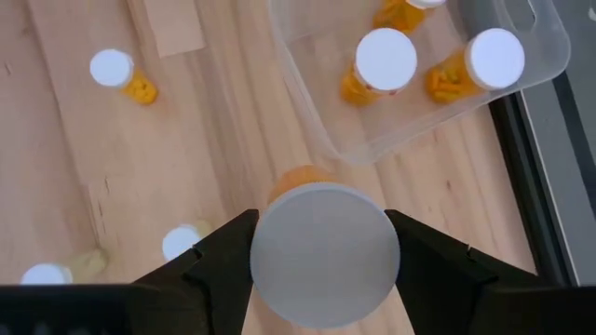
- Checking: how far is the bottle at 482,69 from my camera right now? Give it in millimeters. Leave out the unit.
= 222
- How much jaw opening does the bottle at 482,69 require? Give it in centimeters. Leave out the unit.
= 3.7
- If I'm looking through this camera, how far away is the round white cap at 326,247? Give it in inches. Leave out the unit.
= 3.3
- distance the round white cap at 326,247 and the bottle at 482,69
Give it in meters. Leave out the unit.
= 0.211
